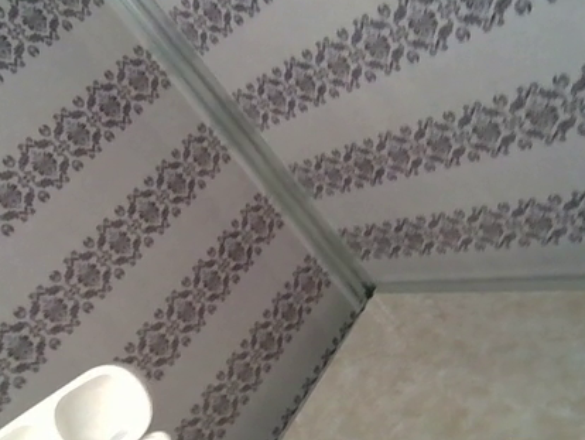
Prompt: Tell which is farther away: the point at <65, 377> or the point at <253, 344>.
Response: Between the point at <65, 377> and the point at <253, 344>, the one lying at greater depth is the point at <253, 344>.

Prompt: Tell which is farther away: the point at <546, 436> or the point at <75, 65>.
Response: Between the point at <546, 436> and the point at <75, 65>, the one lying at greater depth is the point at <75, 65>.

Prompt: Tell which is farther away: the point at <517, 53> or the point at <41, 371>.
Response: Between the point at <517, 53> and the point at <41, 371>, the one lying at greater depth is the point at <41, 371>.

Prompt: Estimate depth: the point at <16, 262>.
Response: In this image, the depth of the point at <16, 262> is roughly 628 mm.

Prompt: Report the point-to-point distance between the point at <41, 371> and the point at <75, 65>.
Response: distance from the point at <41, 371> to the point at <75, 65> is roughly 387 mm

